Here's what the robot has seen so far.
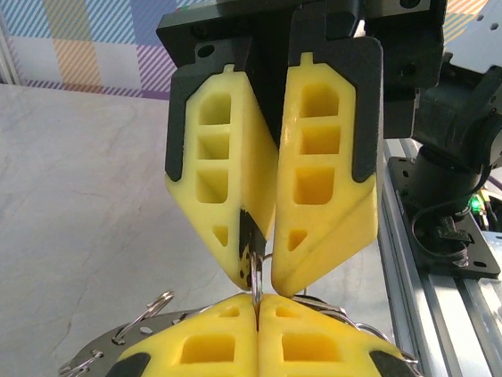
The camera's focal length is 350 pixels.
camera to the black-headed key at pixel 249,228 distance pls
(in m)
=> 0.104m
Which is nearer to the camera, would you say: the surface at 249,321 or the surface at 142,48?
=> the surface at 249,321
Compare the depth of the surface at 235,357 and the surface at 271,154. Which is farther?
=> the surface at 271,154
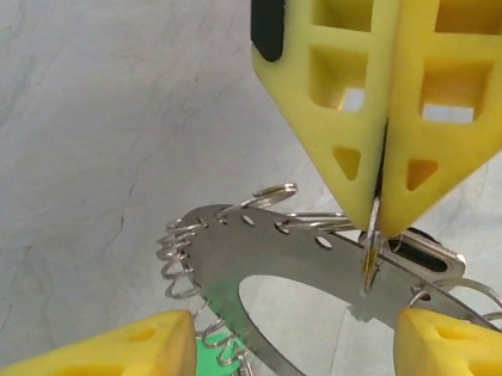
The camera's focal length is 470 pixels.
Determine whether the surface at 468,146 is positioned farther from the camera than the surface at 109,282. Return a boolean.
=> false
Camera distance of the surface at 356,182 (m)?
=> 0.081m
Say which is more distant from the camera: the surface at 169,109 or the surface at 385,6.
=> the surface at 169,109
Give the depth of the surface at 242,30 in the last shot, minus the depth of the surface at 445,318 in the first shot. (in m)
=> 0.149m
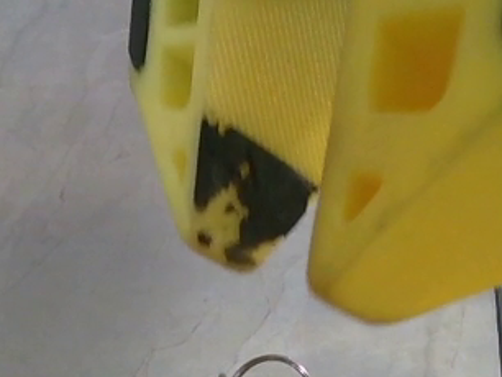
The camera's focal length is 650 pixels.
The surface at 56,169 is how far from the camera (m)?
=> 0.388m
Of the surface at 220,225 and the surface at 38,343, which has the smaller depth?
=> the surface at 220,225
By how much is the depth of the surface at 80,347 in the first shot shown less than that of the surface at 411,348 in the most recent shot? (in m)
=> 0.064m
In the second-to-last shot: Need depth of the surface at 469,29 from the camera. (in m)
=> 0.074m
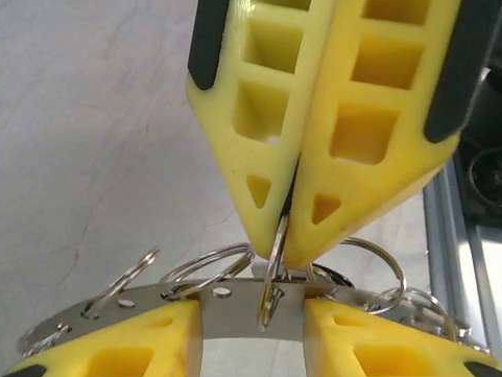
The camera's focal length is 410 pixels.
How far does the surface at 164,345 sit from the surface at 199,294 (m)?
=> 0.022m
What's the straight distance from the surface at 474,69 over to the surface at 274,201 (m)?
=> 0.040m
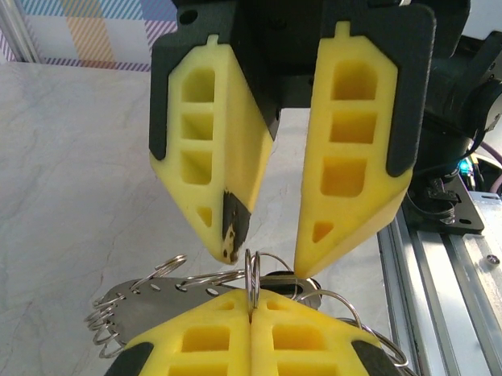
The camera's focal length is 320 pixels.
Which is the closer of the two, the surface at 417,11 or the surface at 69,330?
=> the surface at 417,11
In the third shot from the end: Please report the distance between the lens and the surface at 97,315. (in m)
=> 0.304m
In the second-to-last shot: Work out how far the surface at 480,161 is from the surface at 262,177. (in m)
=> 0.329m
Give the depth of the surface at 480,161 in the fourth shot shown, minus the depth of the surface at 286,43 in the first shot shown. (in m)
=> 0.228m
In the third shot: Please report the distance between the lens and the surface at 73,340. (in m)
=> 0.291m
